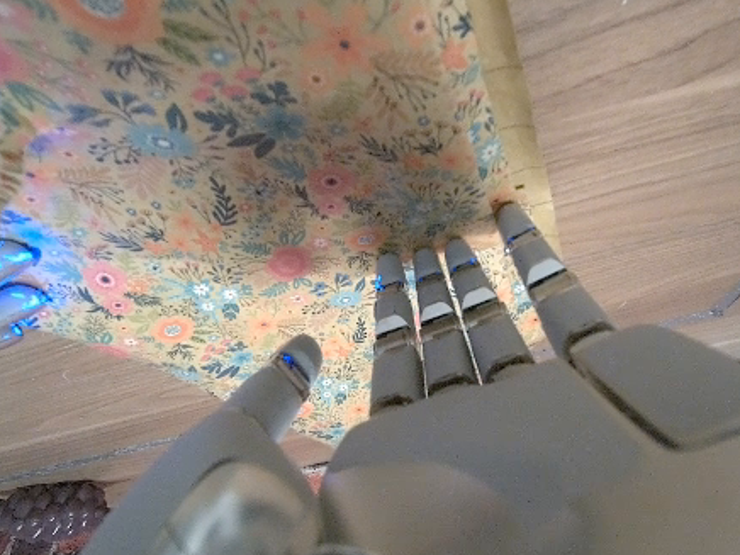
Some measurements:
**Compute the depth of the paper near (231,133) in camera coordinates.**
4.8in

